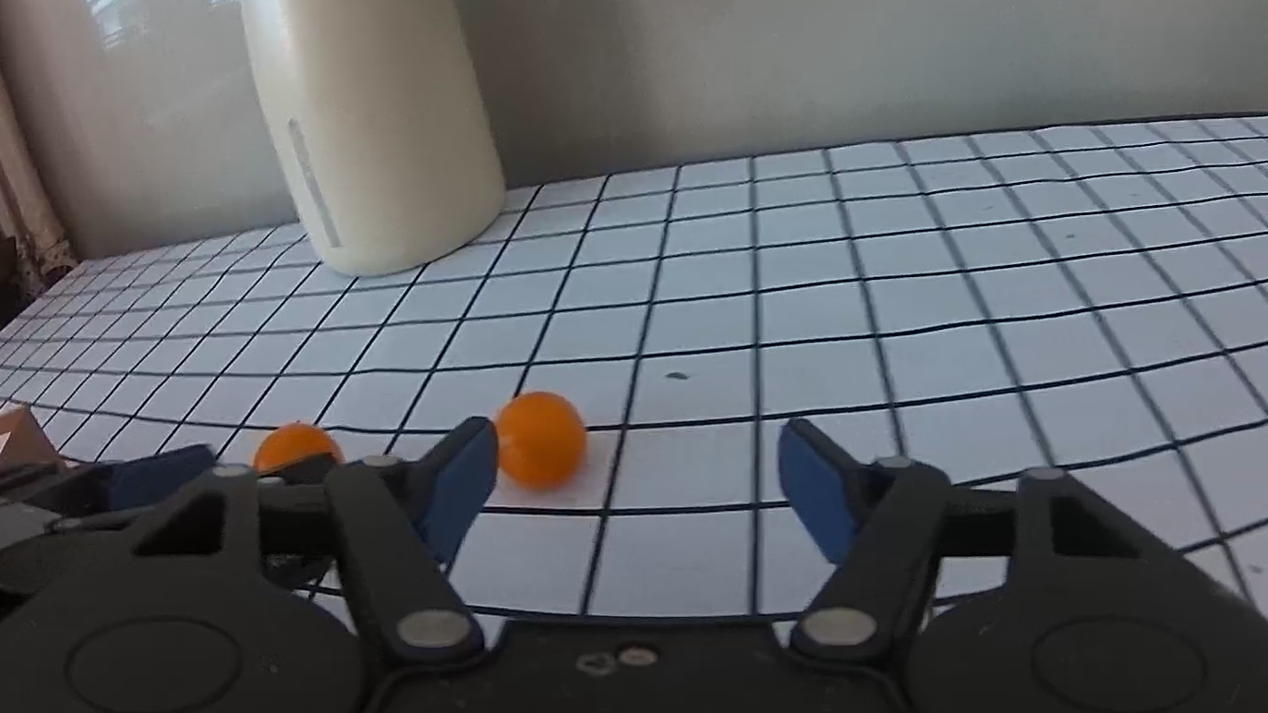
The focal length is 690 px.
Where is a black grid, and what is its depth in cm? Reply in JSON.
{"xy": [1161, 310], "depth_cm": 22.4}
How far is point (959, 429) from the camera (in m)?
0.206
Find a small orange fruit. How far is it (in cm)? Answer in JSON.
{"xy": [540, 431], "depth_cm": 20.8}
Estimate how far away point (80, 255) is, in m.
0.629
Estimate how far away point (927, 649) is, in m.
0.052
